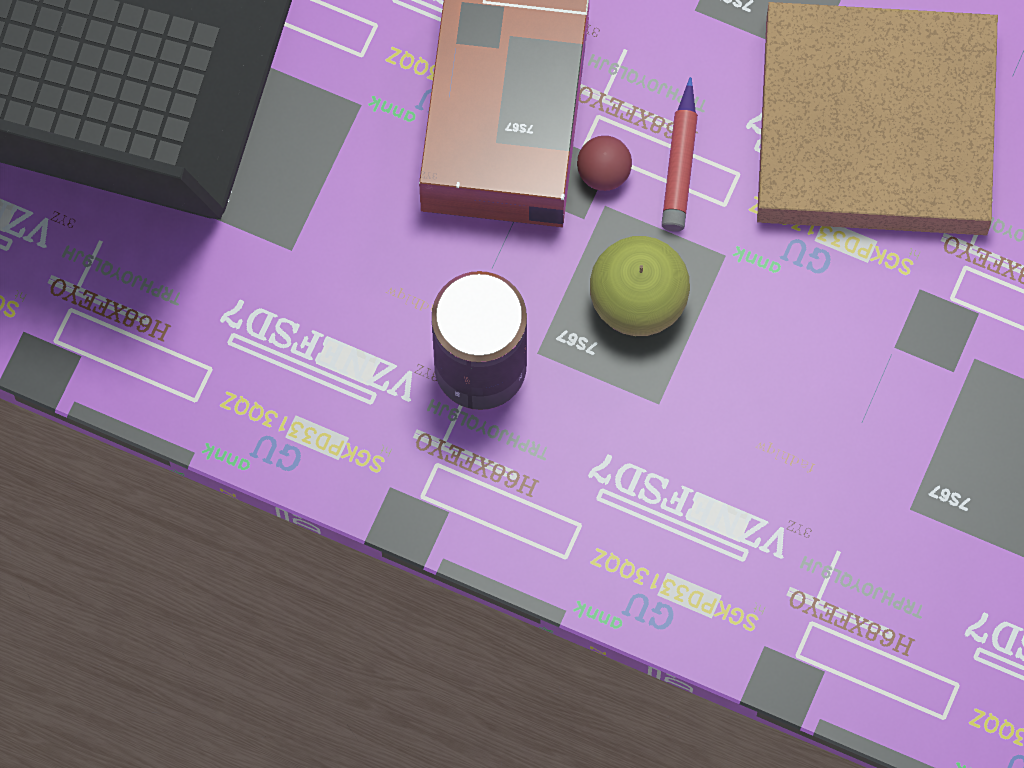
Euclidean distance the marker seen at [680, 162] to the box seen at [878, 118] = 0.15 m.
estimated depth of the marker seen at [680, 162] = 3.24 m.
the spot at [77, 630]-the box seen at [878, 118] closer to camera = The box seen at [878, 118].
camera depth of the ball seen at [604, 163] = 3.22 m.
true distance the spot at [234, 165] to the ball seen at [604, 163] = 0.27 m.
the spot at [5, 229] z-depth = 3.24 m.
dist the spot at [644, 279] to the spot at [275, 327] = 0.27 m.
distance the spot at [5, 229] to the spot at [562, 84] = 0.42 m.
